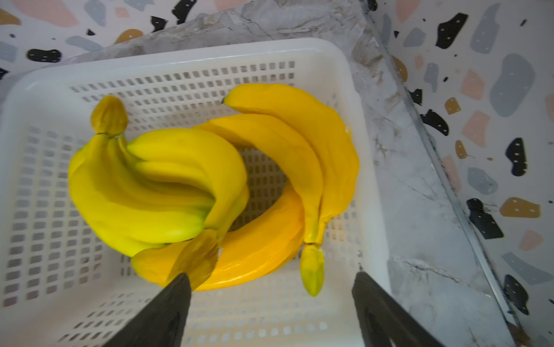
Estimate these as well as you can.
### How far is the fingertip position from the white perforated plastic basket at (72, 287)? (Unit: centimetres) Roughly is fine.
25 centimetres

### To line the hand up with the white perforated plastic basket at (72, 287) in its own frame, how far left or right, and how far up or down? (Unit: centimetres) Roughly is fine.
left by 22 centimetres; down by 11 centimetres

